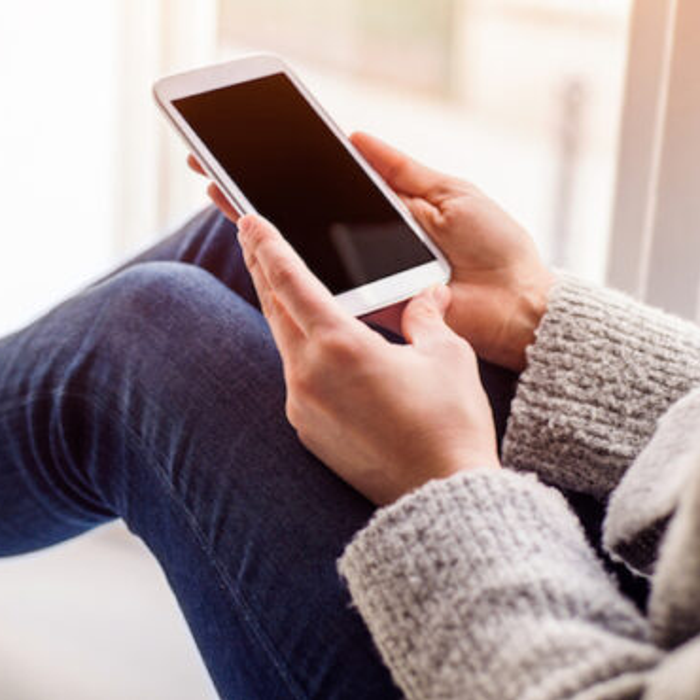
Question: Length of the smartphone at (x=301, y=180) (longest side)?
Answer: 0.155 m

